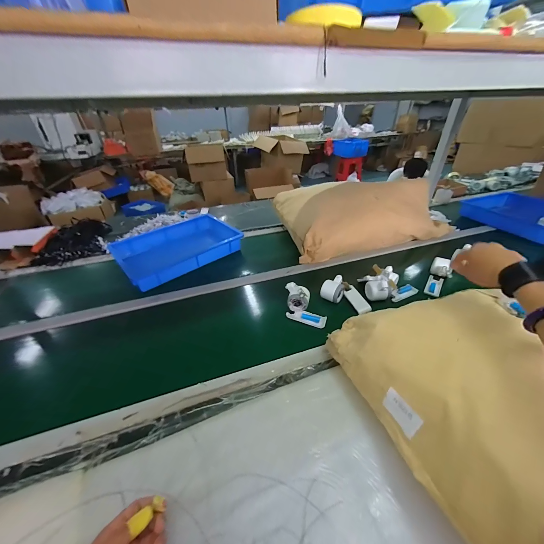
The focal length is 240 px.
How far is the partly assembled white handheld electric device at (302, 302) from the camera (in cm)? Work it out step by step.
Edges: (286, 283), (323, 328)
Physical size ~ 15.7 cm
Size in pixels = sqrt((323 - 286)**2 + (328 - 283)**2) = 58 px
Distance = focal length * physical size / size in pixels = 240 * 15.7 / 58 = 65.0 cm
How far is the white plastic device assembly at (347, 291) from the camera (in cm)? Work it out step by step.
Edges: (321, 286), (371, 309)
Physical size ~ 16.0 cm
Size in pixels = sqrt((371 - 321)**2 + (309 - 286)**2) = 55 px
Distance = focal length * physical size / size in pixels = 240 * 16.0 / 55 = 69.8 cm
